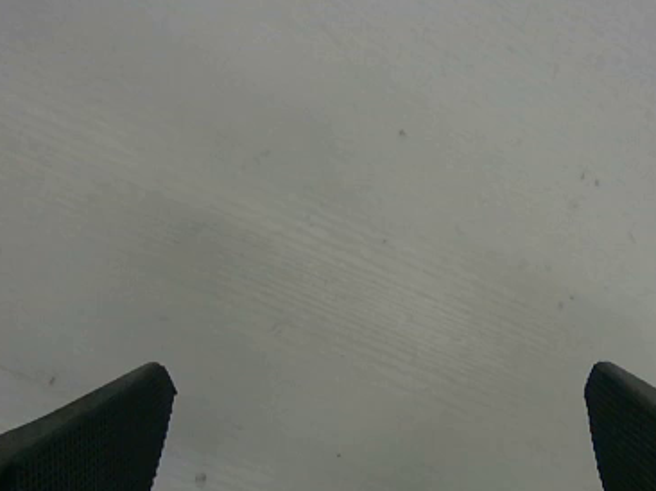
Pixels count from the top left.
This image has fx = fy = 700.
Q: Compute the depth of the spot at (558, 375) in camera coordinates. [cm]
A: Approximately 29.2 centimeters.
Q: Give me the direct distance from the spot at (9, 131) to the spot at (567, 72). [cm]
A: Approximately 22.2 centimeters.
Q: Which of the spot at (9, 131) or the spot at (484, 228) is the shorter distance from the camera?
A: The spot at (9, 131).
